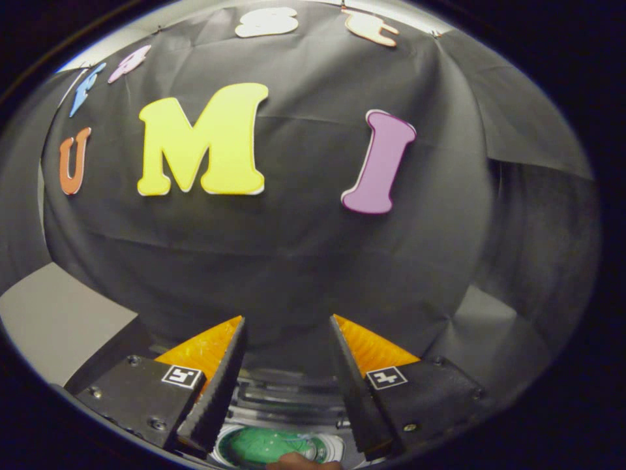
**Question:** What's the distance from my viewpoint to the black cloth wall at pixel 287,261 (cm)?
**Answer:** 54.6 cm

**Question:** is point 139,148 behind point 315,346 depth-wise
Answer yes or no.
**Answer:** no

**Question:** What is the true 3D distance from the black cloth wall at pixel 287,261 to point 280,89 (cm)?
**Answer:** 49.0 cm

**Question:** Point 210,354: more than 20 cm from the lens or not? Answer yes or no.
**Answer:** no

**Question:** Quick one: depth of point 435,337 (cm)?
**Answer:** 51.0 cm

